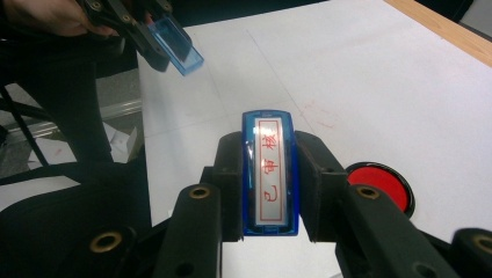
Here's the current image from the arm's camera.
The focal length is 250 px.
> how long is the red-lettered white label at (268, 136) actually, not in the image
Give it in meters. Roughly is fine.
0.04 meters
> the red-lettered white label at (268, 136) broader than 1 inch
No
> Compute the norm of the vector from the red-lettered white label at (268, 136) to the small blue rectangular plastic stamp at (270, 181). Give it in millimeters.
17 millimeters
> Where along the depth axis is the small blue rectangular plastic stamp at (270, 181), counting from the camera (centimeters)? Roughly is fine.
9 centimeters
